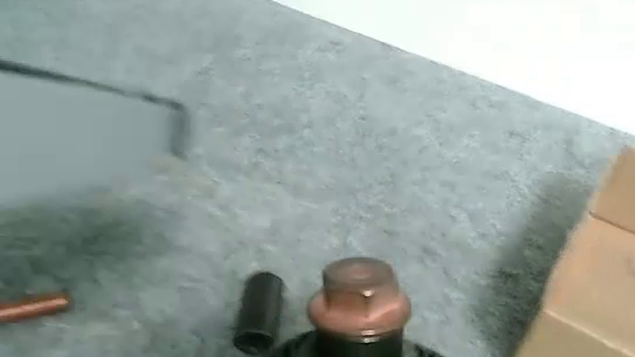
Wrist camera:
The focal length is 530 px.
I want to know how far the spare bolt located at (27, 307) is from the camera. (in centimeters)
21.9 centimeters
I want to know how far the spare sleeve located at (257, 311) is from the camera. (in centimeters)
22.8 centimeters
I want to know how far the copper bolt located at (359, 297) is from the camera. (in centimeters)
9.5 centimeters
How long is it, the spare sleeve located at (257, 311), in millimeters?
39 millimeters
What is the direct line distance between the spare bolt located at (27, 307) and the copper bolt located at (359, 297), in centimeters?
19.0 centimeters
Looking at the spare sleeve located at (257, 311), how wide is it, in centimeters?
1.7 centimeters
